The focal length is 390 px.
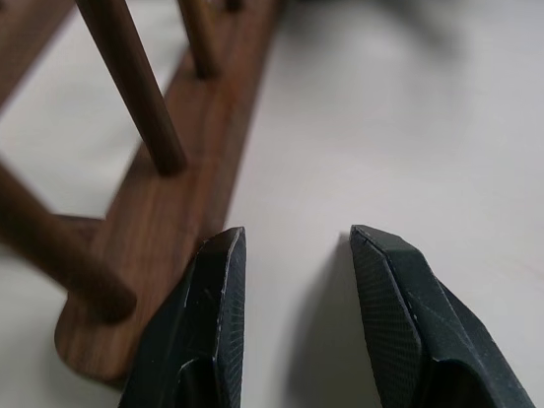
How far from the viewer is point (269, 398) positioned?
8.7 cm

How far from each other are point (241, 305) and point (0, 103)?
145 mm

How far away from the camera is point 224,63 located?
5.17 inches

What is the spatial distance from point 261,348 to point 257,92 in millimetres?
88

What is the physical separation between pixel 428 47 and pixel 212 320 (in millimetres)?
133

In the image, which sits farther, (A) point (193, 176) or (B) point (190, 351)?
(A) point (193, 176)

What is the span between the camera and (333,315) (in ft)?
0.315

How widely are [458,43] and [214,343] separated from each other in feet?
0.469

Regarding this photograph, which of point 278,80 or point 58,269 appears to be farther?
point 278,80

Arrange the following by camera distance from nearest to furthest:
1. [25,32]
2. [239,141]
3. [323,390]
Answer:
[323,390]
[239,141]
[25,32]

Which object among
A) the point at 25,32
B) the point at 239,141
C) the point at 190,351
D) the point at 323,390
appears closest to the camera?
the point at 190,351

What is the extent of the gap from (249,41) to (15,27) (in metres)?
0.120

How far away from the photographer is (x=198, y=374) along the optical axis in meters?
0.061

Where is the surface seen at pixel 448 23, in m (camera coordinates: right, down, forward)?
(0.070, -0.071, 0.153)

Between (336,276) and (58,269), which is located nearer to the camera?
(58,269)

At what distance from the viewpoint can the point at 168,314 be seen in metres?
0.068

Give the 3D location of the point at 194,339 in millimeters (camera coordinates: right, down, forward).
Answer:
(-13, 22, 63)

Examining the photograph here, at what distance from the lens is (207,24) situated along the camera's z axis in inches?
4.62

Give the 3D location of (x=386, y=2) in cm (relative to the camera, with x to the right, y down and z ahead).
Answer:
(4.8, -8.5, 16.3)

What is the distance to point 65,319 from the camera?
82mm

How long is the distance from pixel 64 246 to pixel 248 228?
0.176ft

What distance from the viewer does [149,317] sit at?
3.18 inches

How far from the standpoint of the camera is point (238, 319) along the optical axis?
8.6 centimetres
